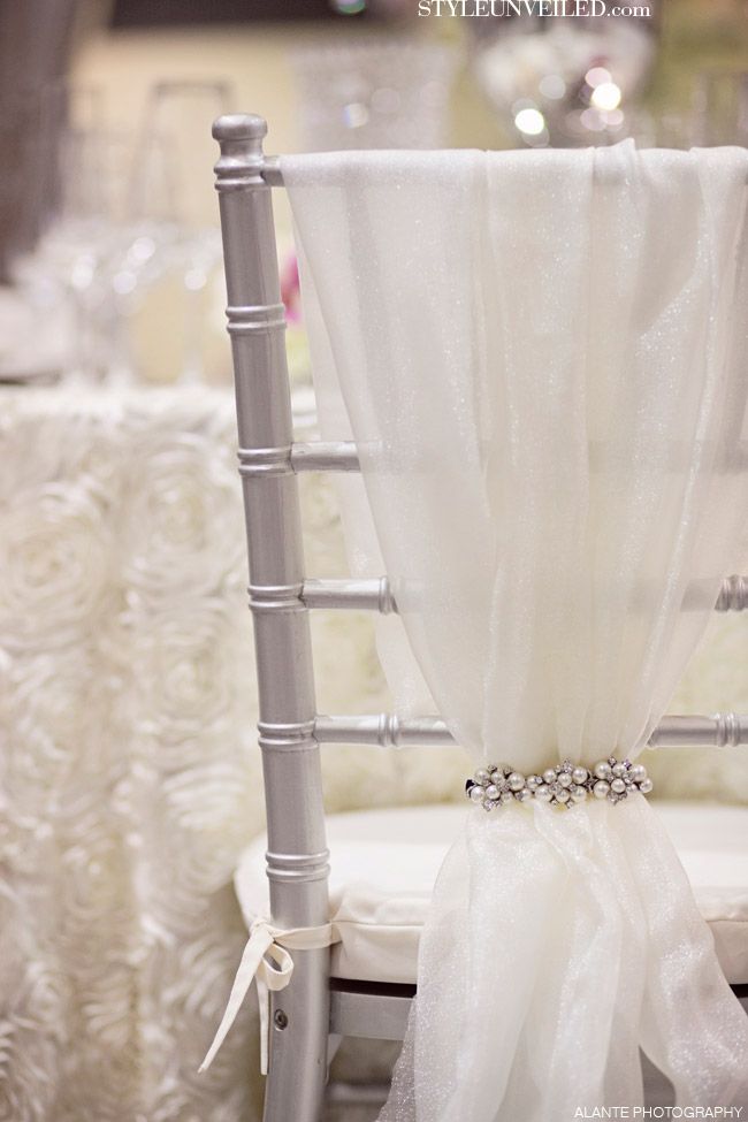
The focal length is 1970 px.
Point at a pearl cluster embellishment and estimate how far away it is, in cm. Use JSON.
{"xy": [557, 784], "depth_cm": 126.1}
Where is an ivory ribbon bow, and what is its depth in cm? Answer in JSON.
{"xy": [266, 975], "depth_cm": 130.9}
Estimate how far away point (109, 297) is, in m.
1.738
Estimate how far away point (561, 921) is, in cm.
125.8
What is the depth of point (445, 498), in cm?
124.3
